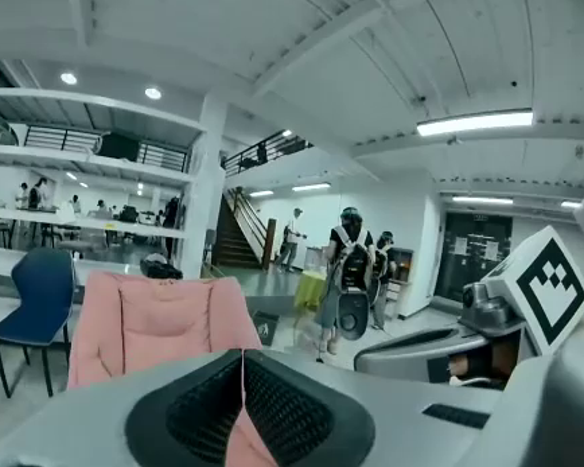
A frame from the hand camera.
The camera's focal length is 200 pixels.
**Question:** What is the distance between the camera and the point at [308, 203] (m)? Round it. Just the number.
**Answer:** 5.0

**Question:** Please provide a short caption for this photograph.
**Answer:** Wrist-camera view of a busy indoor workspace

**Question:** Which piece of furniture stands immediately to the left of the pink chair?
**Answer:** A dark blue chair

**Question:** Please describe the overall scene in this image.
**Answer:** The photograph shows a large indoor space with white walls, a high ceiling and bright overhead lights, seen through a wide-angle lens. A pink chair and a dark blue chair stand in front of the gripper, while several people stand or walk near a staircase in the background. Further people and furniture are visible beyond the white shelving on the left, and a black-and-white square marker appears on the right.

